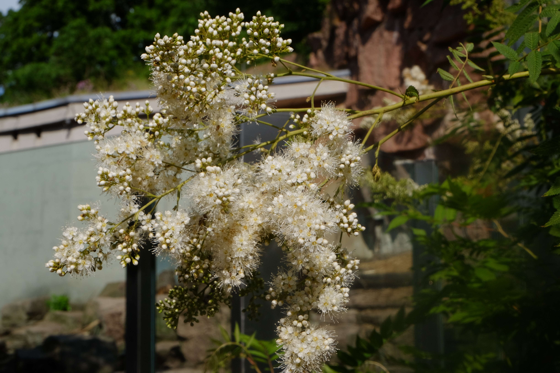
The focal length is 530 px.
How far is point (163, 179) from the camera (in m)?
0.252
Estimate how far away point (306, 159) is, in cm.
23.2
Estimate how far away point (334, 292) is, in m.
0.234
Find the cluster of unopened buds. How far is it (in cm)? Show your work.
Pixel: (127, 246)
Edges: (126, 265), (127, 227)
Size in the image = sqrt((127 - 126)^2 + (265 - 227)^2) = 38 px
Real size: about 1.7 cm
Depth = focal length * real size / size in the image = 530 * 1.7 / 38 = 23.7 cm
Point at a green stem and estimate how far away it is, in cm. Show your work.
Pixel: (342, 80)
Edges: (278, 74), (404, 96)
Size in the image = sqrt((404 - 278)^2 + (96 - 74)^2) = 128 px
Real size: about 6.1 cm
Depth = focal length * real size / size in the image = 530 * 6.1 / 128 = 25.3 cm
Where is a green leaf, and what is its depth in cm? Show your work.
Pixel: (522, 23)
Edges: (507, 44), (537, 2)
Size in the image = sqrt((537 - 507)^2 + (44 - 2)^2) = 52 px
Real size: about 2.6 cm
Depth = focal length * real size / size in the image = 530 * 2.6 / 52 = 26.5 cm
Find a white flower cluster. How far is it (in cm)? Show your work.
Pixel: (82, 245)
Edges: (62, 275), (101, 216)
Size in the image = sqrt((101 - 62)^2 + (275 - 216)^2) = 71 px
Real size: about 3.0 cm
Depth = focal length * real size / size in the image = 530 * 3.0 / 71 = 22.4 cm
